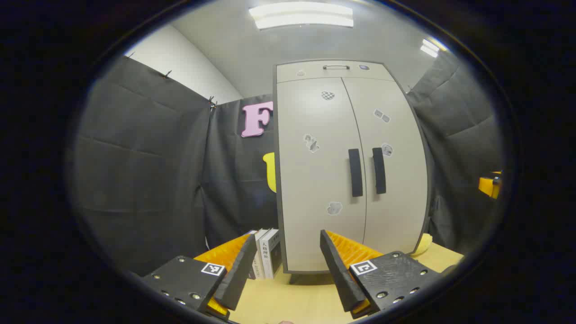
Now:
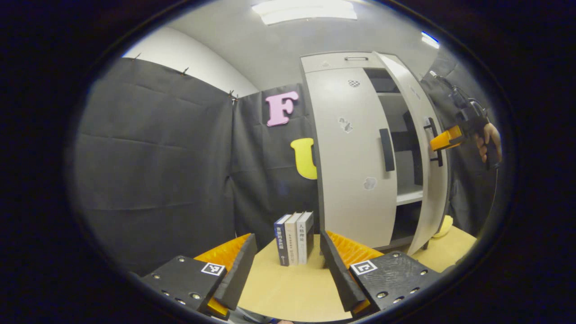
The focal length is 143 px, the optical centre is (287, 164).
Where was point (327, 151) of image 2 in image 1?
[288, 171]
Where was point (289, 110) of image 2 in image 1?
[264, 122]
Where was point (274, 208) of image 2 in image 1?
[244, 222]
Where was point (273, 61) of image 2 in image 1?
[260, 68]
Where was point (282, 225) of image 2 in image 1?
hidden
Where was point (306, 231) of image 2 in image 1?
[270, 249]
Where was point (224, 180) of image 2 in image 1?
[195, 190]
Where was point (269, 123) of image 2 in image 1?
[243, 134]
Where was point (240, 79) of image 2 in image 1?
[224, 84]
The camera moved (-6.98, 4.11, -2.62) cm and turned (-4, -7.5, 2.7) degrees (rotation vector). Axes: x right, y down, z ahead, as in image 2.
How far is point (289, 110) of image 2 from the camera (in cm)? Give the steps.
Same point in image 1: (264, 122)
Lens distortion: too large to triangulate
Depth ≈ 107.3 cm
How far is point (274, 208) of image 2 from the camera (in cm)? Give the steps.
Same point in image 1: (244, 222)
Lens distortion: too large to triangulate
Depth ≈ 105.7 cm
